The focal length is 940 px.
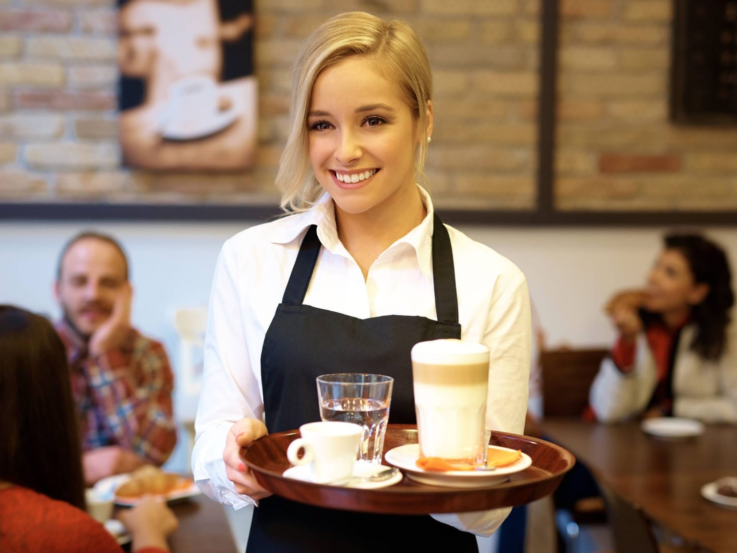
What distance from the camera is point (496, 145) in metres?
3.81

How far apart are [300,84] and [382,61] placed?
5.0 inches

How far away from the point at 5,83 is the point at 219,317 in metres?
2.53

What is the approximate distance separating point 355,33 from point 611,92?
271cm

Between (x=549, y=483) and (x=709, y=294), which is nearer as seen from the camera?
(x=549, y=483)

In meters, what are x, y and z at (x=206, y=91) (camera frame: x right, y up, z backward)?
(-0.62, 0.70, -3.59)

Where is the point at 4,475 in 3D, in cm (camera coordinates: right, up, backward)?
(-65, -35, -168)

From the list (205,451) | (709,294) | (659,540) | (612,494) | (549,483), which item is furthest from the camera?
(709,294)

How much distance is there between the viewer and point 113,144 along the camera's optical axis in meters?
3.63

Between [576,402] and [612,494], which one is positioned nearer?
[612,494]

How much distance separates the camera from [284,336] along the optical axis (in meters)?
1.41

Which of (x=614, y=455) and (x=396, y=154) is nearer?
(x=396, y=154)

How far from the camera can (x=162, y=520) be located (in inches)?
76.6

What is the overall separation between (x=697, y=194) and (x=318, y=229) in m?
2.88

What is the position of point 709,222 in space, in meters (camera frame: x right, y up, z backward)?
(1.43, 0.22, -3.94)

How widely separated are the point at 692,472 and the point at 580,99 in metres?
1.77

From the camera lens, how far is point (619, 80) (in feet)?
12.7

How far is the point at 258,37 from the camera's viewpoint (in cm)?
364

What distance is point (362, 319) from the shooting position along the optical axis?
4.66ft

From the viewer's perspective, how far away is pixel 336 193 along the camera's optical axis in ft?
4.59

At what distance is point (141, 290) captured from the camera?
3686 millimetres

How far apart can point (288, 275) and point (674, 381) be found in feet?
7.97

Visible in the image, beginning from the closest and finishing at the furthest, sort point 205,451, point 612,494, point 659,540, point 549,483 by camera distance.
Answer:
1. point 549,483
2. point 205,451
3. point 612,494
4. point 659,540
